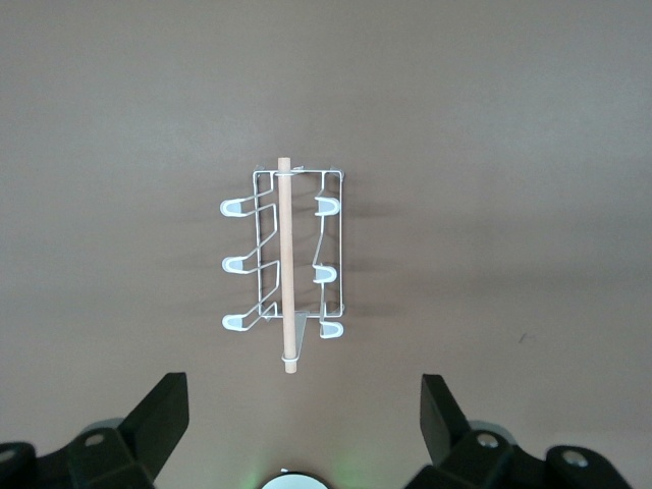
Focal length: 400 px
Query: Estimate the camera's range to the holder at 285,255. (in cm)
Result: 43.7cm
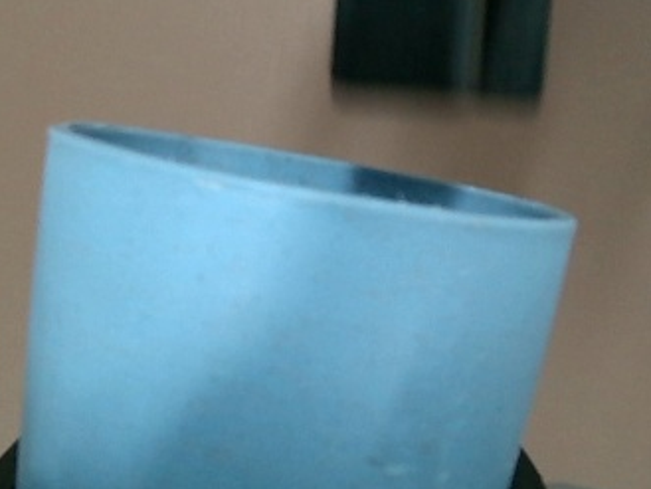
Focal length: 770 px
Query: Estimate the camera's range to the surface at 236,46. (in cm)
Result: 48.9cm
